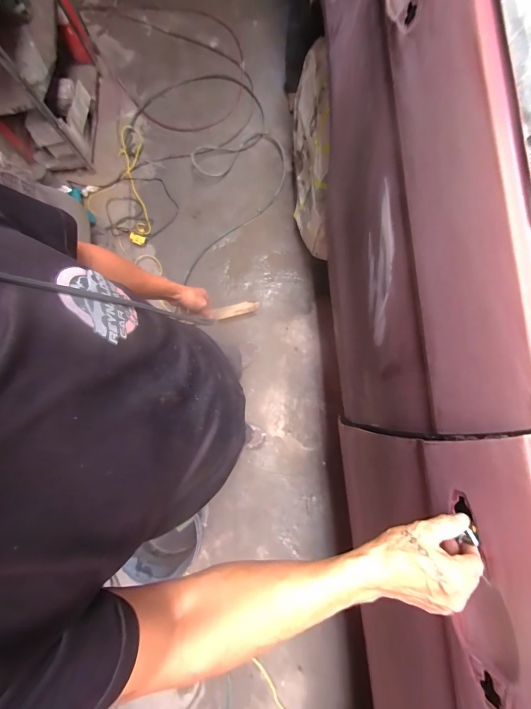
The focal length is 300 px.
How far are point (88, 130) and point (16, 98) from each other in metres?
0.434

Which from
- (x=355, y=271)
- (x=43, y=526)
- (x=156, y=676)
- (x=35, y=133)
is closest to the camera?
(x=43, y=526)

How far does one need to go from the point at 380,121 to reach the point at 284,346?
98.0 cm

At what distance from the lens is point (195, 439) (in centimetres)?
34.4

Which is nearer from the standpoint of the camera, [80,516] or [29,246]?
[80,516]

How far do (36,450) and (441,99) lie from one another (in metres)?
0.645

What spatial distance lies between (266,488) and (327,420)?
0.392m

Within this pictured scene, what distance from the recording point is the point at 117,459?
9.18 inches

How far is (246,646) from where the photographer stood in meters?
0.326

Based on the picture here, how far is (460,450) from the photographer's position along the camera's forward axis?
1.323 ft

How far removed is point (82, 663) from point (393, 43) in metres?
0.874

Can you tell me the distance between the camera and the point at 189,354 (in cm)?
37.2

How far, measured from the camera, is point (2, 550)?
6.56 inches

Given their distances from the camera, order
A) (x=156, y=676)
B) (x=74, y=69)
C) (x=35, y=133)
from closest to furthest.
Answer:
(x=156, y=676), (x=35, y=133), (x=74, y=69)

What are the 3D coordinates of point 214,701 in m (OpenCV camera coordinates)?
(-0.205, 1.362, 1.261)

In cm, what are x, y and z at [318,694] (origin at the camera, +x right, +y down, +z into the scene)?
(20.1, 129.9, 123.1)

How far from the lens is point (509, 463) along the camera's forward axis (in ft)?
1.151

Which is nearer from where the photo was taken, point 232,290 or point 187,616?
point 187,616

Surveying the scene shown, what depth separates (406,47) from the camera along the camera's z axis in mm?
469

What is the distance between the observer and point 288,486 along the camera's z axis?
134.8 centimetres

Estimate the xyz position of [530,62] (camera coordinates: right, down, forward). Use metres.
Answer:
(0.315, -0.349, 0.339)

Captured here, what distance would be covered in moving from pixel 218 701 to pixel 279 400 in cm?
119.9

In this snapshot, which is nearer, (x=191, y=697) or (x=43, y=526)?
(x=43, y=526)
